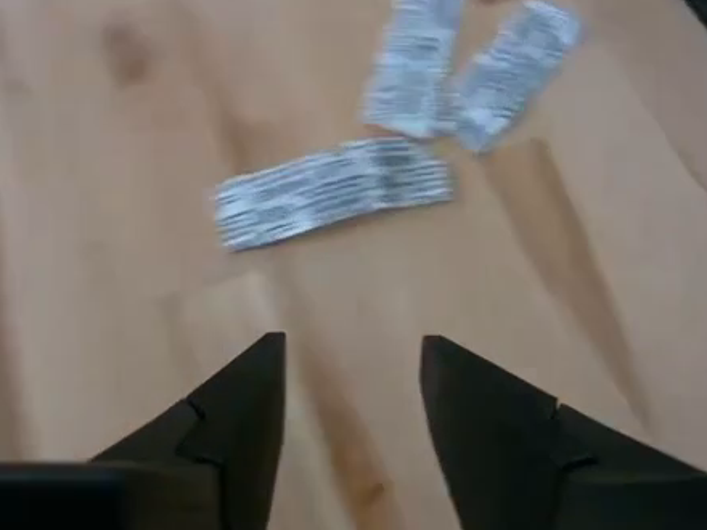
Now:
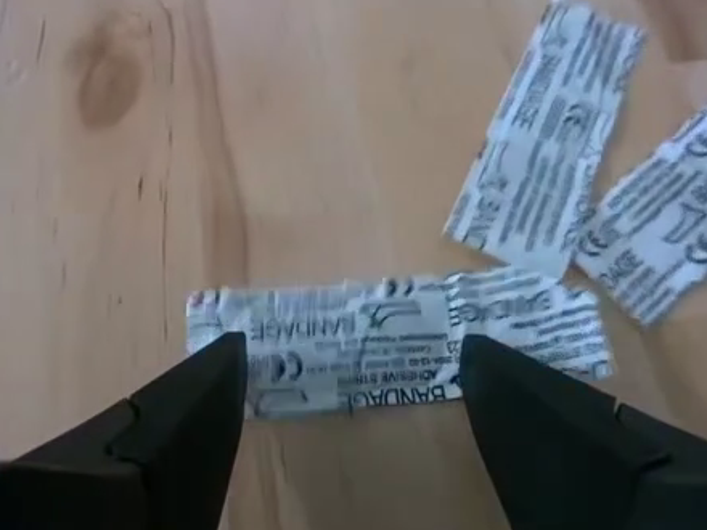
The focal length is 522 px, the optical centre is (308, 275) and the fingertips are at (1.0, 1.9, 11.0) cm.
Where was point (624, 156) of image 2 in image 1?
[457, 65]
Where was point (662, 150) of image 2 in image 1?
[476, 58]
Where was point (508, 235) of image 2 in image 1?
[397, 116]
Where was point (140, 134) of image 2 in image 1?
[161, 85]
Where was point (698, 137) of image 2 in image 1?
[496, 49]
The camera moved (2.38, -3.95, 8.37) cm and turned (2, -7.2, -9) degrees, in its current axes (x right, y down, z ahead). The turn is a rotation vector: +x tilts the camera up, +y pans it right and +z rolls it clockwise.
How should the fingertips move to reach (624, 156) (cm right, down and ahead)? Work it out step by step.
Same point in image 1: (457, 65)
Lens distortion: small
Corrected for the turn = (457, 65) rotated by (-2, 7.2, 9) degrees = (560, 108)
Parallax in x = 560 - 624 = -64 px
Pixels from centre = 560 - 308 = 252 px
Depth = (focal length * move right - pixels from centre * move ahead) / parallax = (522 * 2.38 - 252 * 8.37) / (-64) = (1242.36 - 2109.24) / (-64) = -866.88 / (-64) = 13.5 cm
Right of the camera = (x - centre x) * depth / focal length = (624 - 308) * 13.5 / 522 = 8.2 cm
Down from the camera = (y - centre y) * depth / focal length = (156 - 275) * 13.5 / 522 = -3.1 cm
Offset = (right, down, depth) - fingertips = (8.2, -3.1, 13.5) - (1.0, 1.9, 11.0) = (7.2, -5.0, 2.5) cm
If I closed now, would that point be between the fingertips? no
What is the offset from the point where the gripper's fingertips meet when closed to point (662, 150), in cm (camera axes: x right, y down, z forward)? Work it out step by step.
Same point in image 1: (476, 58)
Lens distortion: small
Corrected for the turn = (476, 58) rotated by (-2, 7.2, 9) degrees = (581, 103)
Parallax in x = 581 - 662 = -81 px
Pixels from centre = 581 - 308 = 273 px
Depth = (focal length * move right - pixels from centre * move ahead) / parallax = (522 * 2.38 - 273 * 8.37) / (-81) = (1242.36 - 2285.01) / (-81) = -1042.65 / (-81) = 12.9 cm
Right of the camera = (x - centre x) * depth / focal length = (662 - 308) * 12.9 / 522 = 8.7 cm
Down from the camera = (y - centre y) * depth / focal length = (150 - 275) * 12.9 / 522 = -3.1 cm
Offset = (right, down, depth) - fingertips = (8.7, -3.1, 12.9) - (1.0, 1.9, 11.0) = (7.7, -5.0, 1.9) cm
If I closed now, would that point be between the fingertips? no
